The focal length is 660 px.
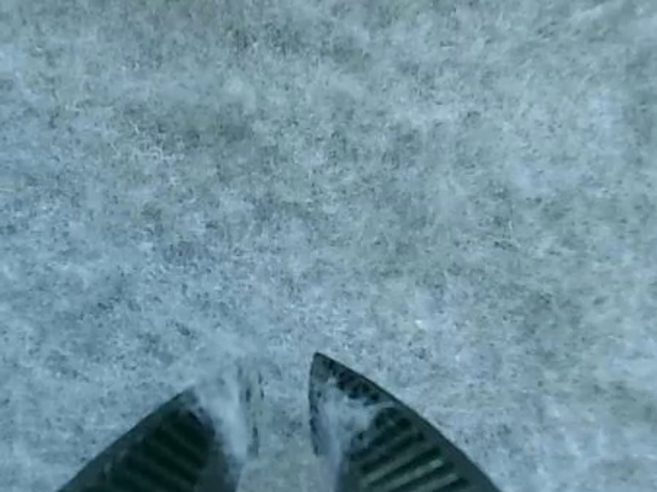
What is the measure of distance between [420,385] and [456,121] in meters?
0.054

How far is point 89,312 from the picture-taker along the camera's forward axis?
129 millimetres

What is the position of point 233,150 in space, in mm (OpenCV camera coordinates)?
(-19, -19, 134)

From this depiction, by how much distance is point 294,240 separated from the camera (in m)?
0.133

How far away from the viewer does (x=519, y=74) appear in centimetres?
13.9

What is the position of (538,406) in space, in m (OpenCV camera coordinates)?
(0.041, 0.032, 0.133)

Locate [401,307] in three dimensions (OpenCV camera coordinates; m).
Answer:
(0.015, 0.012, 0.133)

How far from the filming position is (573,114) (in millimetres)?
139

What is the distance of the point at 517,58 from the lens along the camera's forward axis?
13.9 cm

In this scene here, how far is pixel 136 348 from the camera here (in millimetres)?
129

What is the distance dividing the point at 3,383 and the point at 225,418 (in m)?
0.051

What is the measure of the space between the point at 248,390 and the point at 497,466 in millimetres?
52

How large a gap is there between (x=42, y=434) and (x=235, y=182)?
0.064 metres

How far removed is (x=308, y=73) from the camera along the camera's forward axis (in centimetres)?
13.6

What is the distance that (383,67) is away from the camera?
0.138m

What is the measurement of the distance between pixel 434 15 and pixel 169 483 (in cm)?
10.4

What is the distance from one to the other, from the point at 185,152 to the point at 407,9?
0.177ft

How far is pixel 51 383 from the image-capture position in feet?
0.418
